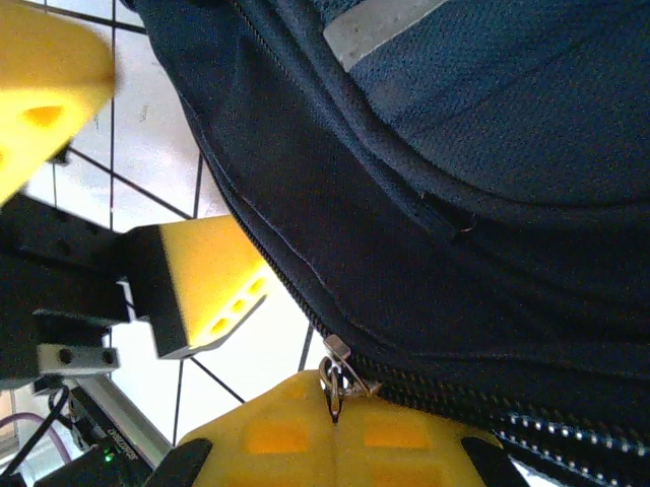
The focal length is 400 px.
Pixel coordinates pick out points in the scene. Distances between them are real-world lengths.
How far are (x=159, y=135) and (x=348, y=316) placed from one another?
0.667 feet

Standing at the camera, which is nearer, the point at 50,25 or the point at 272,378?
the point at 50,25

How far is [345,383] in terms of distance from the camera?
85mm

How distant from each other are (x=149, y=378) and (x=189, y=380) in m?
0.060

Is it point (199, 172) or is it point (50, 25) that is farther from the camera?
point (199, 172)

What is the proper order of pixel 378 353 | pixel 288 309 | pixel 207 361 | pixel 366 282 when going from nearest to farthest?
pixel 378 353
pixel 366 282
pixel 288 309
pixel 207 361

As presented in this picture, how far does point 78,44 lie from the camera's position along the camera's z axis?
6.9 cm

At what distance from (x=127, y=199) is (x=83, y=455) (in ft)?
0.839

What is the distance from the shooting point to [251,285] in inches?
6.76

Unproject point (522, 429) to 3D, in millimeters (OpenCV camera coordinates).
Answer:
(36, 33, 72)

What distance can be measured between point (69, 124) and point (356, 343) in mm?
73

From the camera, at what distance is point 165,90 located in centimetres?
23.9

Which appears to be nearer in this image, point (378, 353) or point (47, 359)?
point (378, 353)

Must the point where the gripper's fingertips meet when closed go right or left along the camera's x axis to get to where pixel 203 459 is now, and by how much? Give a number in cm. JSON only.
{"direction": "left", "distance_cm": 2.0}

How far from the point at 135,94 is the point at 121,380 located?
24.9 centimetres

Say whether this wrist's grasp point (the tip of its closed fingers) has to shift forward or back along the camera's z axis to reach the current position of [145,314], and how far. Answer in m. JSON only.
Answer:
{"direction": "forward", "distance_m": 0.078}

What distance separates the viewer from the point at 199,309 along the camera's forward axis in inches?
6.44

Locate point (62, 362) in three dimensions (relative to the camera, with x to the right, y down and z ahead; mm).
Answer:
(-92, 40, 139)

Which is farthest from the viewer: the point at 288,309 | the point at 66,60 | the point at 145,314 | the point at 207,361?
the point at 207,361

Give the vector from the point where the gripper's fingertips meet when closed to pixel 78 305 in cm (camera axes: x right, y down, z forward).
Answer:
(-9.4, -1.3, 5.6)

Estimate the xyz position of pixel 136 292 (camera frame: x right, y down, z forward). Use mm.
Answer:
(-82, 20, 175)

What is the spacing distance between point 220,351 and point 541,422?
21.9cm

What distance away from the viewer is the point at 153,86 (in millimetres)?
244

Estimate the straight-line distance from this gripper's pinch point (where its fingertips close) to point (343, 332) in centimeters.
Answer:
1.5

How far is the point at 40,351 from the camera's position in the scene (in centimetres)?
13.2

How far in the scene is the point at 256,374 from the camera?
9.51 inches

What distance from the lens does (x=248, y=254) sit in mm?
164
